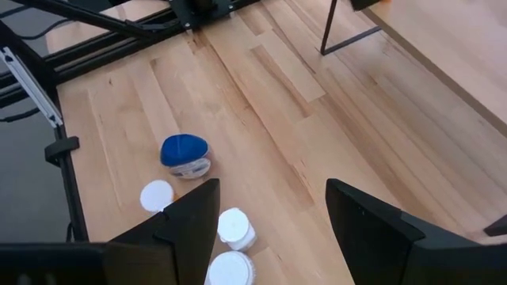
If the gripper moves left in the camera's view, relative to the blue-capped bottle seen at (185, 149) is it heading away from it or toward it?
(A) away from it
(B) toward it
(B) toward it
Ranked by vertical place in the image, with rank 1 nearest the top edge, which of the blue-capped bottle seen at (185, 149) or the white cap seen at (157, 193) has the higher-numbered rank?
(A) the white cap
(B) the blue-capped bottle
(A) the white cap
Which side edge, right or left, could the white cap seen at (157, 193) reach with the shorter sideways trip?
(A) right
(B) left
(B) left
